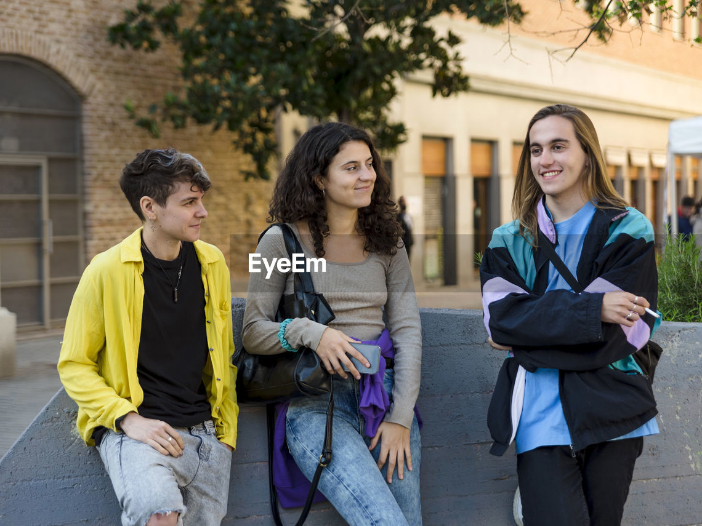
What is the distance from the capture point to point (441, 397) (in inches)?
155

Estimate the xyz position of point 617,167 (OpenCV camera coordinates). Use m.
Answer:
(8.45, -3.02, 27.45)

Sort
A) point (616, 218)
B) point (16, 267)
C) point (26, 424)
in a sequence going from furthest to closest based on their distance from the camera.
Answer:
1. point (16, 267)
2. point (26, 424)
3. point (616, 218)

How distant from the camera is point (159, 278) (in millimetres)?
3054

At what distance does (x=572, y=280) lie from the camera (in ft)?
9.36

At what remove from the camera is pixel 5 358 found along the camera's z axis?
9.74 meters

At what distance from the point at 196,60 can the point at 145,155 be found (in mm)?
12295

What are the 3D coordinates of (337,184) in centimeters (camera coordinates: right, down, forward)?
(-5, -30, 328)

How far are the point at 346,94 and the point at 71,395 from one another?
1121cm

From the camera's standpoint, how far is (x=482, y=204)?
22.4m

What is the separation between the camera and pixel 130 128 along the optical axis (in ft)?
45.7

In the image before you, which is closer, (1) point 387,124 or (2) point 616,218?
(2) point 616,218

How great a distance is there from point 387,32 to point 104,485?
1598 centimetres

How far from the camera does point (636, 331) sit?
276 cm

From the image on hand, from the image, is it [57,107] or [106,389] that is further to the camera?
[57,107]

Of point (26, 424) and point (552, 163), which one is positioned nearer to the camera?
point (552, 163)

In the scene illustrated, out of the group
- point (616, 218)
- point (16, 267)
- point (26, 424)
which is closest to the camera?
point (616, 218)

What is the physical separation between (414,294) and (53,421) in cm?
145

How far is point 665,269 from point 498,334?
102 inches

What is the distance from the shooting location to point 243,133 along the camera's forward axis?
13.9 meters

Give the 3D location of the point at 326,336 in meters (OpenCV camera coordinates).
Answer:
(-0.08, 0.26, 3.00)

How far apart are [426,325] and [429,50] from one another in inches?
419

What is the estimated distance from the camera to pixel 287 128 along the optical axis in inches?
641
